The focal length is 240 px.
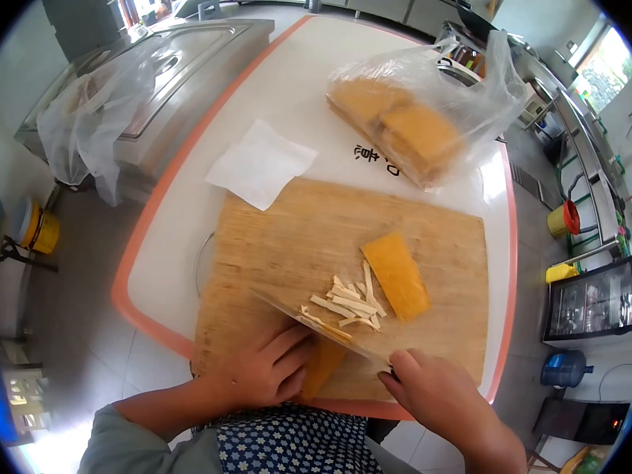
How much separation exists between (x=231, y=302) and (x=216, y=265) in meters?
0.058

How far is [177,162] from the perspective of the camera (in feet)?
1.365

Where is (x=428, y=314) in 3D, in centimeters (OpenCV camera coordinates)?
(17.7, 12.1, 34.1)

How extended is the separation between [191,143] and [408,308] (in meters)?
0.505

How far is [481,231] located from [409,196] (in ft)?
0.571

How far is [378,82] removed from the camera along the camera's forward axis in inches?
12.14

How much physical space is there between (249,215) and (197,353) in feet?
0.740

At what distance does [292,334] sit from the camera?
0.278m

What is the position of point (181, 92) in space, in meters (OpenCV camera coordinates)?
(-0.303, -0.331, 0.417)

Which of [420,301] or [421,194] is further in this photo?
[421,194]

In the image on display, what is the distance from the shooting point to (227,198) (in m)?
0.367

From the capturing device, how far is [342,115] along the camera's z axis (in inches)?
18.04

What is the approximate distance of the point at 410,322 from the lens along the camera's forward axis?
0.334 meters

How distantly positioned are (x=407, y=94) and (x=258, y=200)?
0.284m

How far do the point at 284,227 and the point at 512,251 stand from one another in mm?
507

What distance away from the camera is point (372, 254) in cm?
35.7

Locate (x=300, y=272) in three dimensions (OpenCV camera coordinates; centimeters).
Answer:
(-2.2, 5.1, 34.6)

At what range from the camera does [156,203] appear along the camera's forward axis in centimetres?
38.1

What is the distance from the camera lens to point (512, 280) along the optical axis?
395 millimetres
